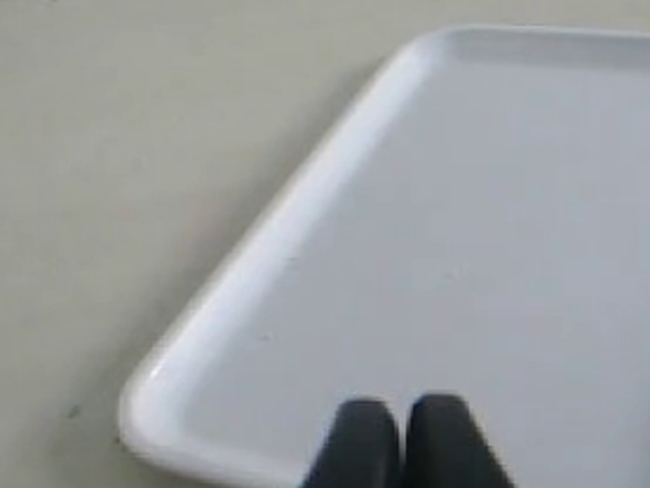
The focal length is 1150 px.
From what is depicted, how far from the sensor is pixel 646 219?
0.407 metres

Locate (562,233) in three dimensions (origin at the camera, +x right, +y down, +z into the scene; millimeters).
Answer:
(85, -4, 413)

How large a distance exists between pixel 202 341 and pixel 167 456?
0.179 feet

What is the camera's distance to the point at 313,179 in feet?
1.530

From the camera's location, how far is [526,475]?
1.098ft

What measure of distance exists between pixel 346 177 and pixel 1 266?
14.3 cm

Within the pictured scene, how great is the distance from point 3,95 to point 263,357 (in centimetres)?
26.8

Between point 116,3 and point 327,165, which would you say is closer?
point 327,165

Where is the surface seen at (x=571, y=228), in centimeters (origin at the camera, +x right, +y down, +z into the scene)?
(8.9, -0.5, 41.4)

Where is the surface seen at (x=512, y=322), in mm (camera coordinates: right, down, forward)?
(62, 26, 383)

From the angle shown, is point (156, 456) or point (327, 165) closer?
point (156, 456)

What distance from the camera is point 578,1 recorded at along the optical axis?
0.542m

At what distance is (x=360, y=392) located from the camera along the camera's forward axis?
1.234 ft

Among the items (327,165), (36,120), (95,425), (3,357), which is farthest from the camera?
(36,120)

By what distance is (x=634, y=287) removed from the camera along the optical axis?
383 millimetres

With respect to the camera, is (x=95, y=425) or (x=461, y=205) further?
(x=461, y=205)

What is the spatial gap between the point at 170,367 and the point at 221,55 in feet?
0.738

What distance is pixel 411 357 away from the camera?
382mm

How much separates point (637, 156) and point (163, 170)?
203 millimetres

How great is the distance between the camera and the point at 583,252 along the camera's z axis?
40.2 cm

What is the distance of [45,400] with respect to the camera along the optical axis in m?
0.412

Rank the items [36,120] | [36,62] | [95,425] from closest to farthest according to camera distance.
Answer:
[95,425] < [36,120] < [36,62]

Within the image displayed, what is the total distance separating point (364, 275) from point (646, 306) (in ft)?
0.335
